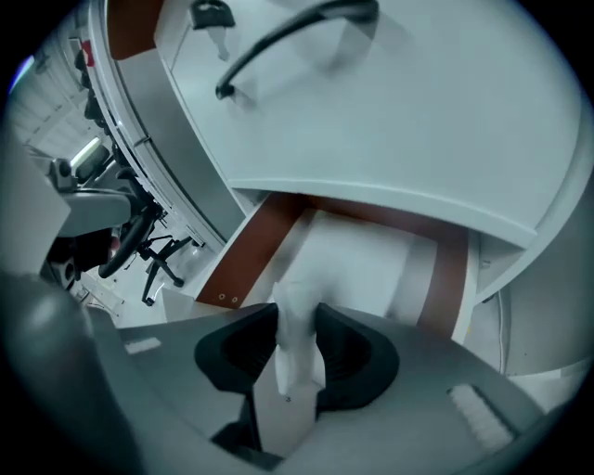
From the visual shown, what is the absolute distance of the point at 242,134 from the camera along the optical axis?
0.103m

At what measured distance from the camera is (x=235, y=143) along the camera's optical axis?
11.7 cm

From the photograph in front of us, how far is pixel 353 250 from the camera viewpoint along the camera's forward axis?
22.7 cm

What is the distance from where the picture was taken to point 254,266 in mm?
262

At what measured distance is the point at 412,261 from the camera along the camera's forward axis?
17.6 cm

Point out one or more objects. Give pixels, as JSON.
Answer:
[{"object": "black handle", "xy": [282, 32]}, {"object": "top drawer", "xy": [418, 112]}]

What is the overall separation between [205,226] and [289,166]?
1.852 ft

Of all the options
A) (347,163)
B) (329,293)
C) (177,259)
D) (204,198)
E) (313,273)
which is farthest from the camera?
(177,259)

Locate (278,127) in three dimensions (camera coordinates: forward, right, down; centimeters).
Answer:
(8.1, -1.4, -7.4)

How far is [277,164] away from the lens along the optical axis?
109 mm

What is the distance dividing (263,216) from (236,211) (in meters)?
0.432

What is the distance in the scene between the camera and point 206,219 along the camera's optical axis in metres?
0.514

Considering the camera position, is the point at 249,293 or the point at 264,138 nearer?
the point at 264,138

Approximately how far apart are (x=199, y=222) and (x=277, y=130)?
567 millimetres

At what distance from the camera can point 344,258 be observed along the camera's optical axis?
0.228 meters

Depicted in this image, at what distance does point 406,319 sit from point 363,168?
19.9 centimetres

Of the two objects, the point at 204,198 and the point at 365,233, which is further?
the point at 204,198

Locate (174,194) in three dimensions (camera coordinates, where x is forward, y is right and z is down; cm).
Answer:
(39.6, -44.6, -15.1)
